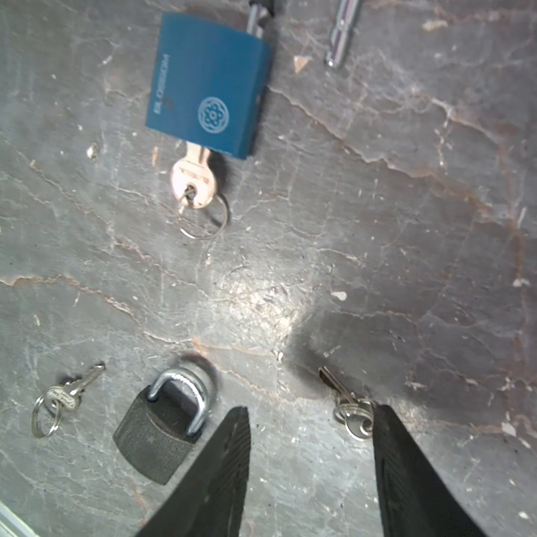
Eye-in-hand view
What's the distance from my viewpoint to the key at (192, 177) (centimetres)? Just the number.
10.9
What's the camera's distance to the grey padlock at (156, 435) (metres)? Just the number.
0.127
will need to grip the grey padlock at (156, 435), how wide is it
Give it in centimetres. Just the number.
3.1
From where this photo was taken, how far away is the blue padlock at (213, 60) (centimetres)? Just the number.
9.5
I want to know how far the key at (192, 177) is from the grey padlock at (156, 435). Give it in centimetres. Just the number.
10.2
